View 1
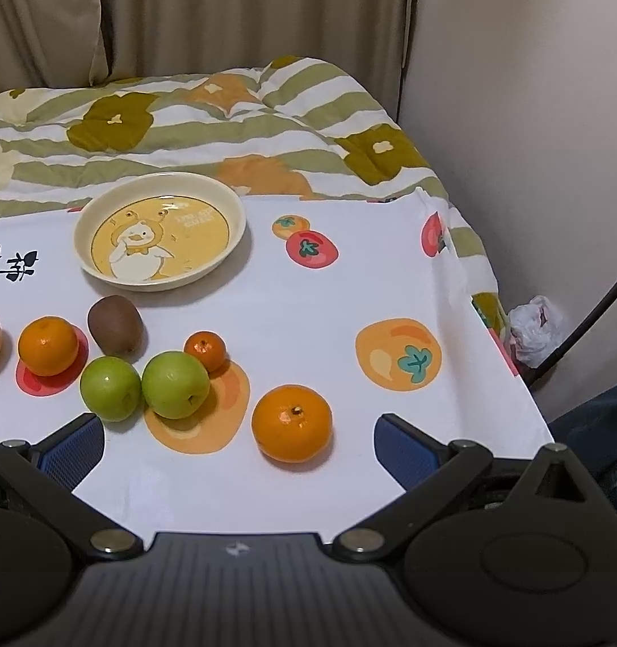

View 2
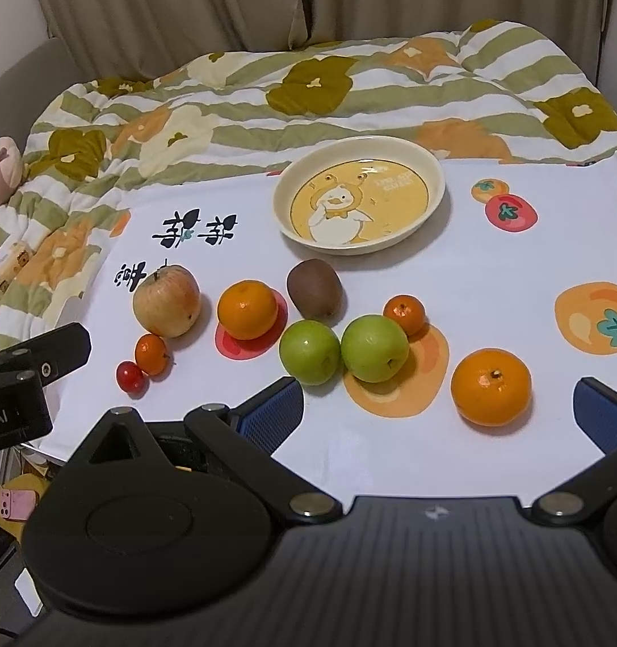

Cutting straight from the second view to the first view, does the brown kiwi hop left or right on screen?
left

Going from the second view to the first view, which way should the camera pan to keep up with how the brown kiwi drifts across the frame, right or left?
left

